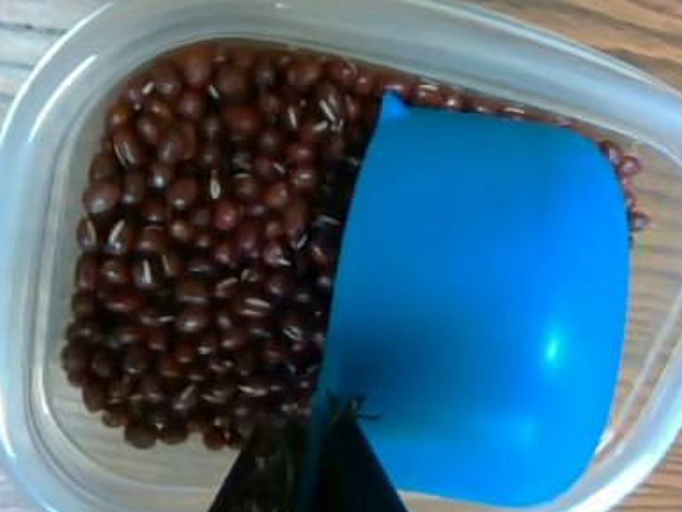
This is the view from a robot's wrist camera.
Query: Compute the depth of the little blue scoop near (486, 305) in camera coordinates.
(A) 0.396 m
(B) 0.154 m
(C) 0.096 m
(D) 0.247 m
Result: (C)
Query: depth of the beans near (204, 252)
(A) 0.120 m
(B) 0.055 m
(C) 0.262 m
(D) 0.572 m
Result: (A)
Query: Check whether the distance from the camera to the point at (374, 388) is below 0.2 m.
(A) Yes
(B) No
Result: (A)
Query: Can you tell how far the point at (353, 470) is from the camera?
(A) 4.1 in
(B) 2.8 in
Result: (B)
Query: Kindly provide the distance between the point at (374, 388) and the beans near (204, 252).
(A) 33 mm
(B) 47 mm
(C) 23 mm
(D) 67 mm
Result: (B)
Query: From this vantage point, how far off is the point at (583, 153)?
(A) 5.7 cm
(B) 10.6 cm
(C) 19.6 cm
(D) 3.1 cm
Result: (B)
